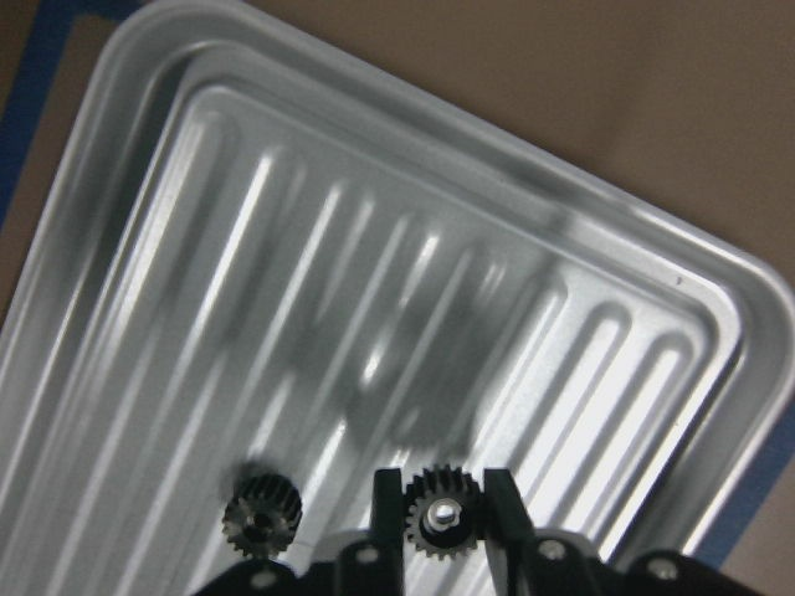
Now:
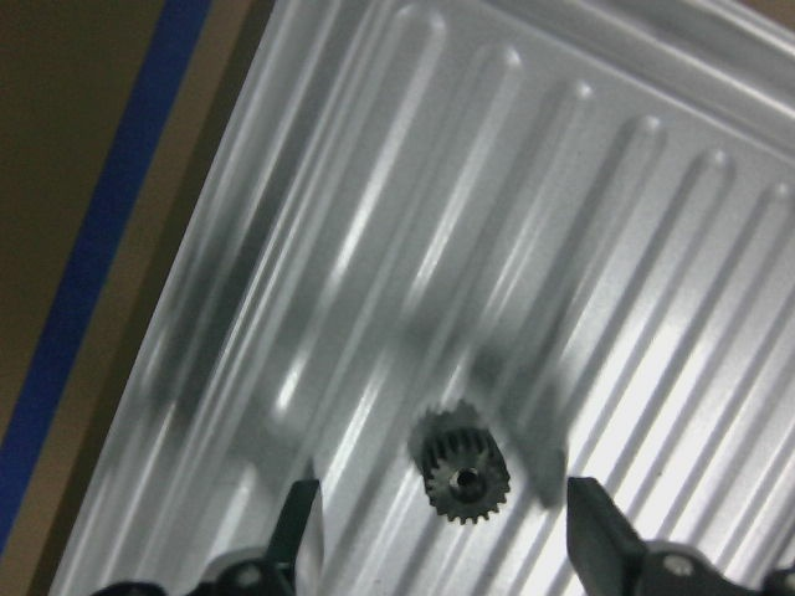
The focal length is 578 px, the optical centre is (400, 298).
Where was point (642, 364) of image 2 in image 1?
hidden
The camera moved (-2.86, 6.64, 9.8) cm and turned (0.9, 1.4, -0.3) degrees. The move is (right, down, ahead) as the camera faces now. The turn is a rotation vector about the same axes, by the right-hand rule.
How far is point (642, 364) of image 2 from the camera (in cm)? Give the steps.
In image 1: hidden, so can't triangulate
Depth ≈ 15.6 cm
